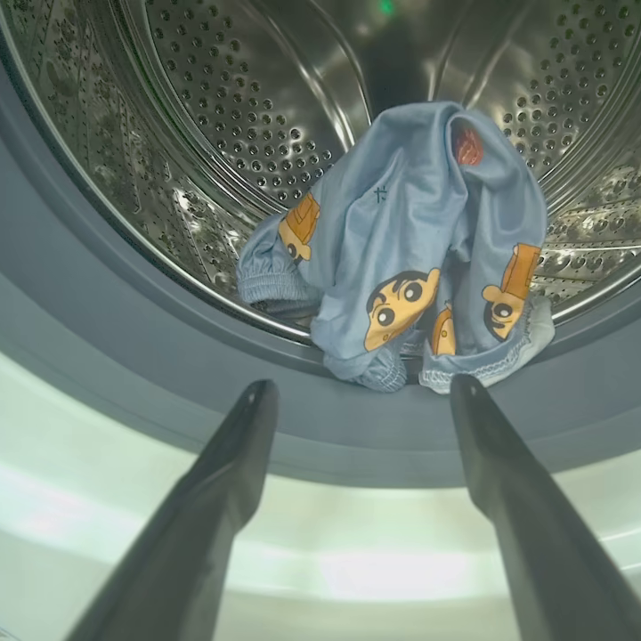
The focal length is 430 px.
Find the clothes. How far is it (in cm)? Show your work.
Position in the image: (421, 257)
Opposite edges: (323, 360), (529, 169)
Apparent size = sqrt((529 - 323)**2 + (360 - 169)**2) = 281 px
Real size ~ 11.4 cm
Distance from the camera = focal length * real size / apparent size = 430 * 11.4 / 281 = 17.4 cm
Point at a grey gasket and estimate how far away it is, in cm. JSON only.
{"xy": [74, 337], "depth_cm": 12.9}
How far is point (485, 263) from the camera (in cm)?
17.8
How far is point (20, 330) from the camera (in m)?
0.12
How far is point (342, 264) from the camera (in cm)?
18.9
